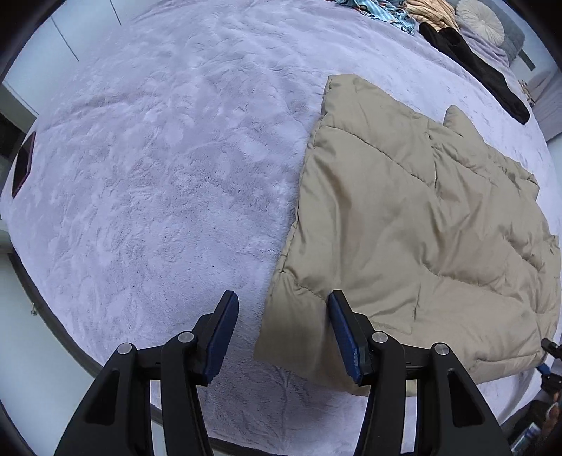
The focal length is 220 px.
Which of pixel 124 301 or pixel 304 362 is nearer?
pixel 304 362

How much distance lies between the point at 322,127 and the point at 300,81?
117mm

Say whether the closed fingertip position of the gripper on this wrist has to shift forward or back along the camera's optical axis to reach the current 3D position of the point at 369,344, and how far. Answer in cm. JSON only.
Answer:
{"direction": "back", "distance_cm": 5.9}

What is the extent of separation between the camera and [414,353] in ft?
0.219

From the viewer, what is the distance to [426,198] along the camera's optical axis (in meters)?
0.146

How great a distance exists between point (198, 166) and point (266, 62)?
182mm

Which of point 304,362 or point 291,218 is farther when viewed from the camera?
point 291,218

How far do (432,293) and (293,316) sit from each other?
4.70 inches

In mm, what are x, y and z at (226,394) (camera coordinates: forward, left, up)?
(131, 43, -119)

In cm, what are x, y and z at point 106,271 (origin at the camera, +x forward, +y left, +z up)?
(14.2, 15.4, -2.8)

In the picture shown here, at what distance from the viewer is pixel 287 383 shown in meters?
0.139

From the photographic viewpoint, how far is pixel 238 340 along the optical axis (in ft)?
0.480

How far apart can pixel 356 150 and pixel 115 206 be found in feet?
0.704

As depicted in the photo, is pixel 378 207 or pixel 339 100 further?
pixel 339 100

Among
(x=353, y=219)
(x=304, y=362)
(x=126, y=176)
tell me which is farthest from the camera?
(x=126, y=176)

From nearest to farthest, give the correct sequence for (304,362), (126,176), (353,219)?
(304,362), (353,219), (126,176)

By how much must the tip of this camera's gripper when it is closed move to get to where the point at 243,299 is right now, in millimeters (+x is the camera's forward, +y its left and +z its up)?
(24, 29, -9)

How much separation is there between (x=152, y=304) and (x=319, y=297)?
12.7cm

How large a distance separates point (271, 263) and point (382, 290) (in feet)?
0.276

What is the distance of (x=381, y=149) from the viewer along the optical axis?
153 millimetres

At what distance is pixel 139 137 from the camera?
178mm

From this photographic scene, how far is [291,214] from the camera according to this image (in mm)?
175

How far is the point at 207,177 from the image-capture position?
0.565 ft

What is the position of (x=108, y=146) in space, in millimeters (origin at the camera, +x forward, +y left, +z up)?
(176, 207, 111)

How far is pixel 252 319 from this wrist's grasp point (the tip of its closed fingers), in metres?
0.040

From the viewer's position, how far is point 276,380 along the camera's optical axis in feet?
0.458

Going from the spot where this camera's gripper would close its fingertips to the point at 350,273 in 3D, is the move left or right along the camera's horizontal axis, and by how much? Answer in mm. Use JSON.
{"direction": "right", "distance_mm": 43}
